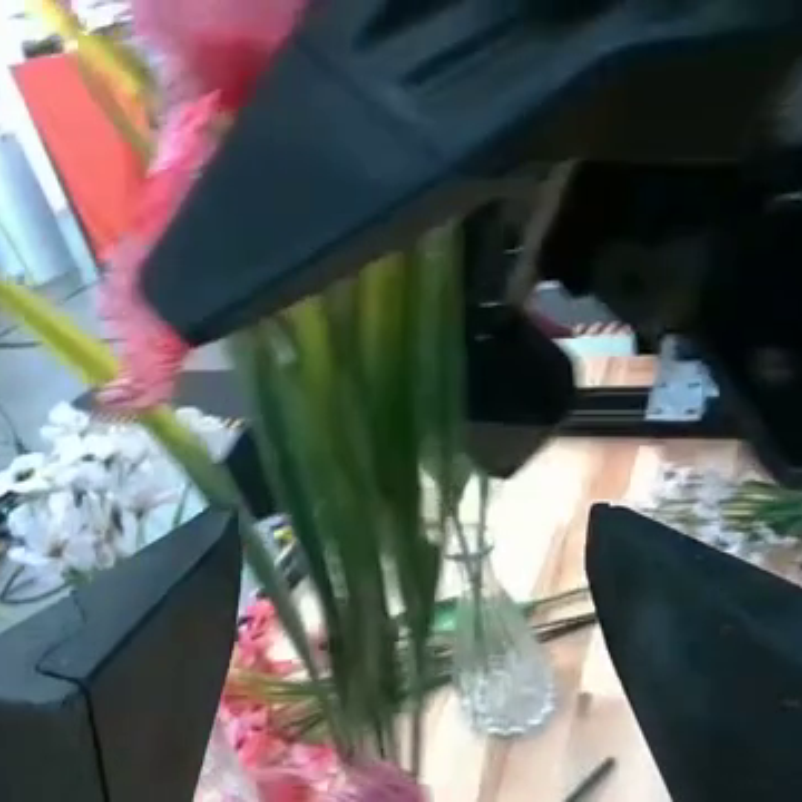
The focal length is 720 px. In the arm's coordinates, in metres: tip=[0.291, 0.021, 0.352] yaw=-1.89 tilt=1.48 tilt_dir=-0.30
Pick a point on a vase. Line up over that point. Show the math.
Vase: at (502, 660)
Spot straight below the gripper: (418, 533)
Error right in the image: about 0.022 m
Error up in the image: about 0.266 m (measured parallel to the ground, though from here the point appears below the landing spot)
Image right, in the arm's axes = (cos(yaw), sin(yaw)) = (cos(-1.89), sin(-1.89)) = (-0.314, -0.949)
Image up, in the arm's axes = (-sin(yaw), cos(yaw)) = (0.949, -0.314)
Move = error right * image right + error up * image up = 0.022 * (-0.314, -0.949) + 0.266 * (0.949, -0.314) = (0.246, -0.104) m
New position = tip + move = (0.291, 0.021) + (0.246, -0.104) = (0.537, -0.083) m
Distance to move = sqrt(0.246^2 + (-0.104)^2) = 0.267 m
Already lined up (within 0.02 m)? 0.267 >= 0.02, so no
